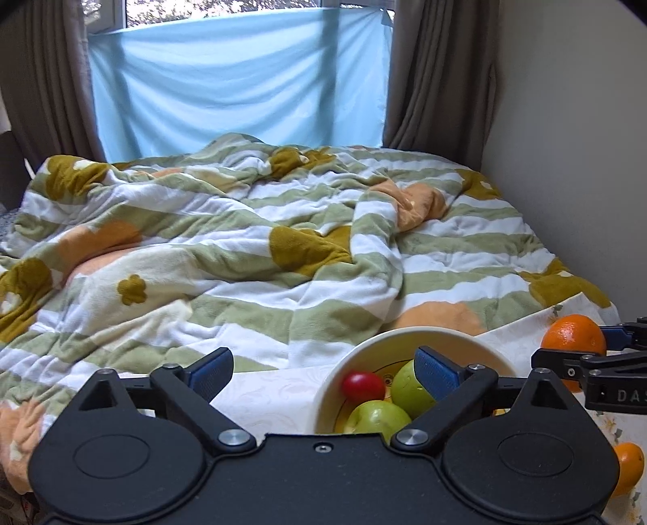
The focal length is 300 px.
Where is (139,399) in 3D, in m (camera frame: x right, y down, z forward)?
(-0.062, 0.039, 0.082)

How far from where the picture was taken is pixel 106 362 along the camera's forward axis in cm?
43.4

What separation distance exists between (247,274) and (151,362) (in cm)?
25.0

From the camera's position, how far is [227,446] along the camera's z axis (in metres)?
0.057

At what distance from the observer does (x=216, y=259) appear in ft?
1.867

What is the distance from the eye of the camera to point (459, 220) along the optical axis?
0.751 metres

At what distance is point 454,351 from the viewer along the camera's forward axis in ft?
0.814

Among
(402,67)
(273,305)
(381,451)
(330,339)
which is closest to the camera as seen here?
(381,451)

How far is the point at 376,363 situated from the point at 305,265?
366 mm

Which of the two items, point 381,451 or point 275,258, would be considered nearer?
point 381,451

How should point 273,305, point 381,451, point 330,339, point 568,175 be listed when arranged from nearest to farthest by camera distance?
point 381,451
point 330,339
point 273,305
point 568,175

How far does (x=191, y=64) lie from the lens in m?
0.904

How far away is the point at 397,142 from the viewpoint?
118.2cm

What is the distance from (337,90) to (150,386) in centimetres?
134.3

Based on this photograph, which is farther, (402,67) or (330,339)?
(402,67)

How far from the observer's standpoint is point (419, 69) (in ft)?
2.997

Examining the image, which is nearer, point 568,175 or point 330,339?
point 330,339

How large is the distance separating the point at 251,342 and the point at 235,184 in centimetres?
53.2

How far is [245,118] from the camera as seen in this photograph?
1.120 m

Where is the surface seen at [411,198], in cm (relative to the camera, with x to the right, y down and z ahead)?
(23.9, -22.6, 77.2)

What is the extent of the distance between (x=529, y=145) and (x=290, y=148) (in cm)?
87.6

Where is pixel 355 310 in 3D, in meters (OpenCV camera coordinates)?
(0.048, 0.043, 0.454)

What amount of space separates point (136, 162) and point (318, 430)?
45.92 inches
